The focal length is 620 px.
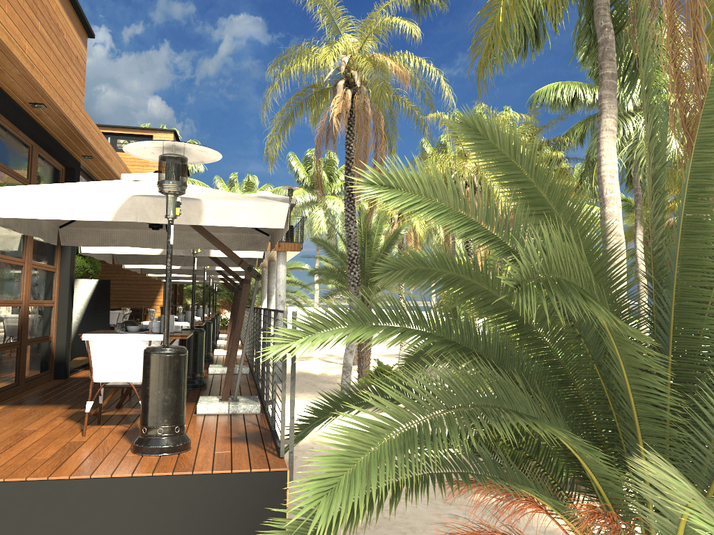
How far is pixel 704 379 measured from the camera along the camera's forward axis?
360 centimetres

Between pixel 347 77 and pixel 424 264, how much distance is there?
16.0 meters

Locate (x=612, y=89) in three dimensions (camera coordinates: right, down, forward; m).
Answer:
(4.63, -3.01, 11.20)

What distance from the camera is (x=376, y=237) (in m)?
21.4

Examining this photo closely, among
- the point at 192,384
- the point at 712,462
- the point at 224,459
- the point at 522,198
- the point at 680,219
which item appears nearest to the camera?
the point at 680,219

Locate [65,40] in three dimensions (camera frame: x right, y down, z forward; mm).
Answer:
(-3626, -2674, 7682)

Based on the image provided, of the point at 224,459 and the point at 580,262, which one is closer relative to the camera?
the point at 580,262

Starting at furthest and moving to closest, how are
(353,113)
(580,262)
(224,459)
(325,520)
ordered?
(353,113) → (224,459) → (580,262) → (325,520)

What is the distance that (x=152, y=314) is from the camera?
567 cm

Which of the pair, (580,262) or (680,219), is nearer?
(580,262)

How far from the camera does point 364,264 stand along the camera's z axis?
811 inches

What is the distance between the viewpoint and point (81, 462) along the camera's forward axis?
398cm

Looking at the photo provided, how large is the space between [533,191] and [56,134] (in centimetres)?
556

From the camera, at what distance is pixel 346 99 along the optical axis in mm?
18900

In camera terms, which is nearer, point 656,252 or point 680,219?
point 680,219

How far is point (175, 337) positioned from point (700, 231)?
165 inches

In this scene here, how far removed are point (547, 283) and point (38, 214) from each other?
396 centimetres

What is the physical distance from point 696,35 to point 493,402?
4.07 meters

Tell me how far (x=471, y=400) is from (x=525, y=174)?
211cm

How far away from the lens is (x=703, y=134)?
3003mm

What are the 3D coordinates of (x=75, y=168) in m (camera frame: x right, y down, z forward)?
(-3.84, -1.19, 8.44)

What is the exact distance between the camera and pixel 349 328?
4.14 meters

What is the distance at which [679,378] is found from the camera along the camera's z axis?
372cm
